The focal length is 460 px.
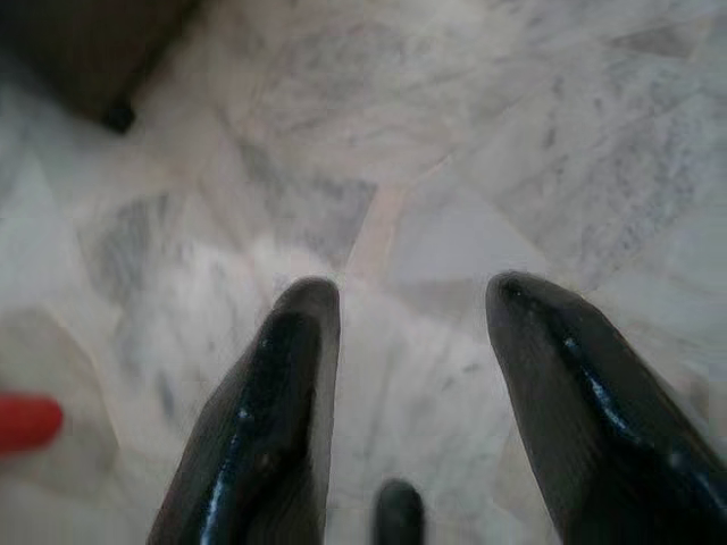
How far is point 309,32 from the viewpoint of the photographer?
89.6 centimetres

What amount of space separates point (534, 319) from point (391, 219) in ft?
2.366

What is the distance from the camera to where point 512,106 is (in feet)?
2.704

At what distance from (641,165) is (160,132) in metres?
0.874

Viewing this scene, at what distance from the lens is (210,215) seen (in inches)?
32.67

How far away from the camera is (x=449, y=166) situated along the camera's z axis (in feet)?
2.656

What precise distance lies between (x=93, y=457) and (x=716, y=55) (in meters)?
1.296

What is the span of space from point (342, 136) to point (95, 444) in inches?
27.14

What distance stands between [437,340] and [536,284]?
2.139 ft

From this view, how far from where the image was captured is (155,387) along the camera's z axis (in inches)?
30.26

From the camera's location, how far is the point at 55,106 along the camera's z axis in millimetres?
917

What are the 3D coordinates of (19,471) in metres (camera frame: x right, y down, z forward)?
(-0.602, 0.363, 0.806)

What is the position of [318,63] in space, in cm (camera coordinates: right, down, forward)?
(-8.4, -38.9, 87.9)

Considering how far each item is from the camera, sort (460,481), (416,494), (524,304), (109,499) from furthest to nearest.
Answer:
(109,499) > (460,481) > (416,494) > (524,304)

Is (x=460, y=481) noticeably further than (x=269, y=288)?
No

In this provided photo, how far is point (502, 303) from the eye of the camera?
3.64 inches

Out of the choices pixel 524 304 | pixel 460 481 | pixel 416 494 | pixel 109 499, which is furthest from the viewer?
pixel 109 499

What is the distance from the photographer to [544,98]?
822 millimetres

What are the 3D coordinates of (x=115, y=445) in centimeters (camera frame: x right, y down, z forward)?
(-41.9, 30.5, 77.5)

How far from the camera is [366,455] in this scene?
0.688 metres

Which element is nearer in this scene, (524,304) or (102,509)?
(524,304)

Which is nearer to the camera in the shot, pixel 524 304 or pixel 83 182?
pixel 524 304

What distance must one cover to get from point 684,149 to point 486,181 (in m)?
0.342
